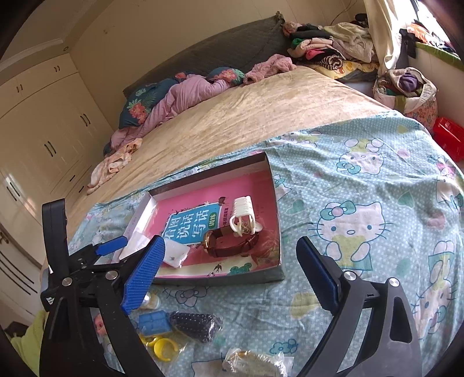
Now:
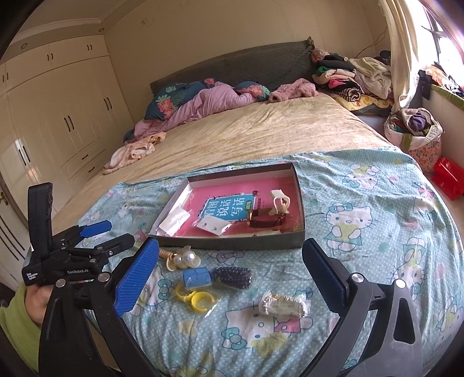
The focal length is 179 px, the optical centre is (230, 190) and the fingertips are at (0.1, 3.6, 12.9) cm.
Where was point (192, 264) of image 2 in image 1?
[149, 306]
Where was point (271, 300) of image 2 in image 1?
[237, 359]
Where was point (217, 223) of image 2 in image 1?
[175, 250]
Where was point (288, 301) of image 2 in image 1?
[261, 361]
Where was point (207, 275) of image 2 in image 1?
[163, 322]
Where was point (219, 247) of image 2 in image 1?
[178, 282]
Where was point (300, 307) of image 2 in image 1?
[277, 369]
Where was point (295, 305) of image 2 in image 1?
[271, 366]
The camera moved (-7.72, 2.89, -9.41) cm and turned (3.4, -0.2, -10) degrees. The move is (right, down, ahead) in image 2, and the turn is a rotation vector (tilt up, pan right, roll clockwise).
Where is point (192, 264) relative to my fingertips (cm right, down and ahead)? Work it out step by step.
In image 1: (149, 306)
Lens distortion: too large to triangulate
Estimated depth ≈ 27.8 cm
Right of the camera ≈ -6.4 cm
Down from the camera ≈ 12.4 cm
Offset = (right, down, depth) − fingertips = (-6.4, 12.4, 27.8) − (0.1, 3.6, 12.9) = (-6.5, 8.8, 14.9) cm
Is that point where the fingertips would close? no
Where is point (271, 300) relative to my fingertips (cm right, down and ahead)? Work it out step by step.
In image 1: (237, 359)
Lens distortion: too large to triangulate
Estimated depth ≈ 20.2 cm
Right of the camera ≈ 5.5 cm
Down from the camera ≈ 14.7 cm
Offset = (right, down, depth) − fingertips = (5.5, 14.7, 20.2) − (0.1, 3.6, 12.9) = (5.4, 11.1, 7.3) cm
Is that point where the fingertips would close? no
